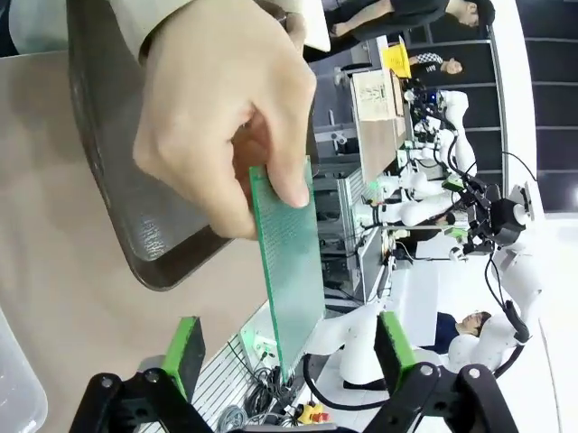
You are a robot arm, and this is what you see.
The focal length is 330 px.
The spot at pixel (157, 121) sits 133mm from the camera.
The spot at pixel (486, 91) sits 4350mm from the camera.
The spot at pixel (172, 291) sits 535mm from the camera.
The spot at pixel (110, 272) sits 425mm from the camera.
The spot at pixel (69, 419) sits 322mm from the camera.
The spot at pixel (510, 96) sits 4172mm from the camera.
